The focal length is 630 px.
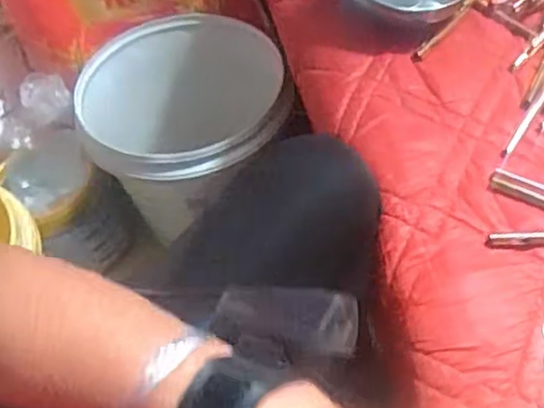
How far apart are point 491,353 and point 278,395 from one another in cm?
17.7

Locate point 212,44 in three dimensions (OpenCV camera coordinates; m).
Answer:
(-0.084, -0.247, 0.996)

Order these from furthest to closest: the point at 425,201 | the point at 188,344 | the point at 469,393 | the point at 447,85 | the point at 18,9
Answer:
the point at 18,9, the point at 447,85, the point at 425,201, the point at 469,393, the point at 188,344

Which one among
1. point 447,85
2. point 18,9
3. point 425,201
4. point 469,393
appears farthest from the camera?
point 18,9

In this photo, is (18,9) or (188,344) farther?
(18,9)

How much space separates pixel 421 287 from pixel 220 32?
0.65 m

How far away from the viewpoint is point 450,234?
46.3 cm

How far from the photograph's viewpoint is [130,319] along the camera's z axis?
0.35 meters

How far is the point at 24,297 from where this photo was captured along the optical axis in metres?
0.35

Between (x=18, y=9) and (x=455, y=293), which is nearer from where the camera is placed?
(x=455, y=293)

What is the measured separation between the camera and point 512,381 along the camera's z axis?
1.291 ft

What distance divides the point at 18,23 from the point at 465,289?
79.9cm

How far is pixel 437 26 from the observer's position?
0.58 metres

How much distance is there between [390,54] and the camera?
0.58 metres

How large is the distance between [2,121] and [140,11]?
0.25 m

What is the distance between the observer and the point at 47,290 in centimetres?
35.4

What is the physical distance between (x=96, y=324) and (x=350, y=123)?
0.28 m

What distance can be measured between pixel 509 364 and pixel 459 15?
362 millimetres

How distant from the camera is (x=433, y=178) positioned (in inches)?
19.35

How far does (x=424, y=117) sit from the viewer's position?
533mm

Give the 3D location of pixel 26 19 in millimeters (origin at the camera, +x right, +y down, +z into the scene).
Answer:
(-332, -263, 970)

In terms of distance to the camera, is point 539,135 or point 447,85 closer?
point 539,135

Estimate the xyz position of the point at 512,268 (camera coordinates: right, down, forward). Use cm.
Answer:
(17.7, 4.9, 43.8)
